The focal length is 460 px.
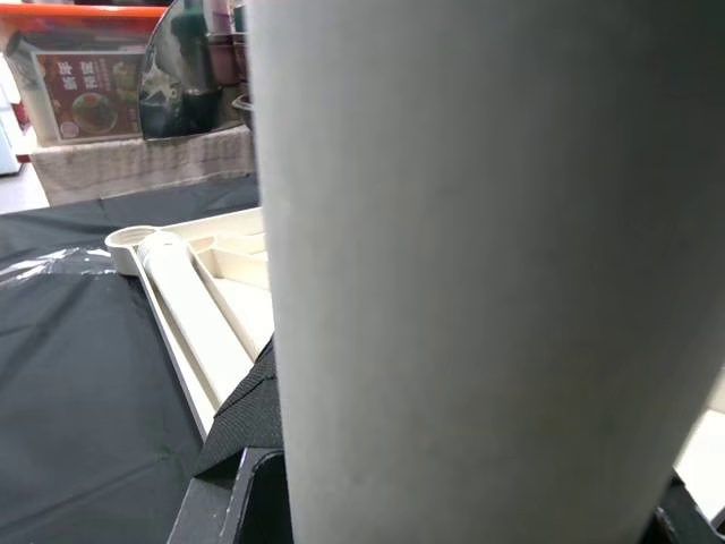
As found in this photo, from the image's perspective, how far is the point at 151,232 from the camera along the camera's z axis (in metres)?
0.519

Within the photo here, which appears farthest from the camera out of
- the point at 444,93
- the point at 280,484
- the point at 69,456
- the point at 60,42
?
the point at 60,42

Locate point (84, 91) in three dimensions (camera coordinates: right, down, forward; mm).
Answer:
(-637, -399, 1044)

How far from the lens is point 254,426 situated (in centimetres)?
7.2

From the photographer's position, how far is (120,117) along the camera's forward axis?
1093 mm

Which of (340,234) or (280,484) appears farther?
(280,484)

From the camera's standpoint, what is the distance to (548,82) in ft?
0.129

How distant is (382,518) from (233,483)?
0.074ft

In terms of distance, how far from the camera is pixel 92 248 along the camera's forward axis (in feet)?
1.783

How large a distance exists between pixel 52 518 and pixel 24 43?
1.088 m

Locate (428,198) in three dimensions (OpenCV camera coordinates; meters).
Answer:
(0.006, -0.006, 0.044)

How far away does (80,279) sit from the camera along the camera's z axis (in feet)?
1.591

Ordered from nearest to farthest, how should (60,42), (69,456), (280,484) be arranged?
(280,484), (69,456), (60,42)

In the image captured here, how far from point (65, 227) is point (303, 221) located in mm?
683

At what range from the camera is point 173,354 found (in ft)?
1.065

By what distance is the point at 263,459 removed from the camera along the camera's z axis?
6.8 cm

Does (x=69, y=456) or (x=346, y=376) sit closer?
(x=346, y=376)

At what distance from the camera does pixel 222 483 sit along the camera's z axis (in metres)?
0.068

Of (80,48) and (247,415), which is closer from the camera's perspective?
(247,415)

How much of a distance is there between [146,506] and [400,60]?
29.8 centimetres

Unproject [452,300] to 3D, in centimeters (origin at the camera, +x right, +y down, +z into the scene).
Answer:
(0.9, 0.3, 4.6)
